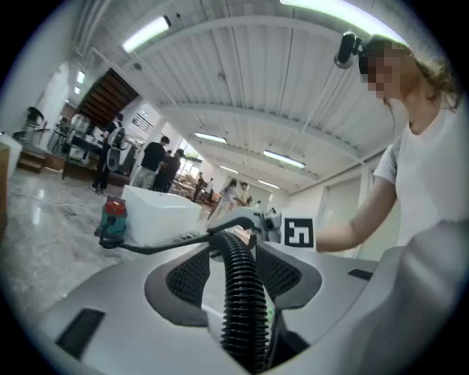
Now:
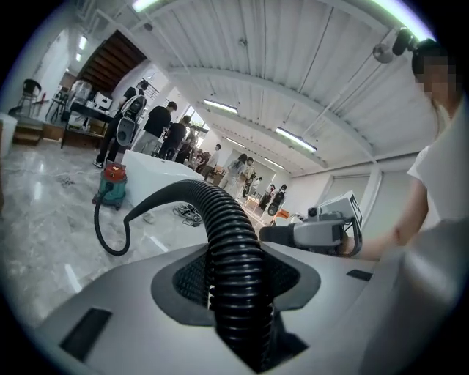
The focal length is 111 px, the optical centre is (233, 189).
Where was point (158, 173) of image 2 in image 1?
[157, 206]
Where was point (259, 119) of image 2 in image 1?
[247, 145]
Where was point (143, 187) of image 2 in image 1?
[143, 220]
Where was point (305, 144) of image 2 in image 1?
[293, 162]
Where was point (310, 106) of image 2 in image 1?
[290, 126]
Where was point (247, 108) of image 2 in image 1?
[234, 136]
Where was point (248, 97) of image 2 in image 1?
[234, 127]
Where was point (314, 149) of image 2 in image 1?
[302, 165]
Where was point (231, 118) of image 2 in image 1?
[221, 147]
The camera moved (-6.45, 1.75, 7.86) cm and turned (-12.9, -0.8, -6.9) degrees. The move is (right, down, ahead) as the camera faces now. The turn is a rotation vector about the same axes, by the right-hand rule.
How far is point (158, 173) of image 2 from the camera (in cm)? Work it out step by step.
Match in image 1: (157, 206)
Lens distortion: too large to triangulate
Depth ≈ 112.4 cm
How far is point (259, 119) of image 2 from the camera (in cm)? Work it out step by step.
Match in image 1: (247, 145)
Lens distortion: too large to triangulate
Depth ≈ 309.9 cm
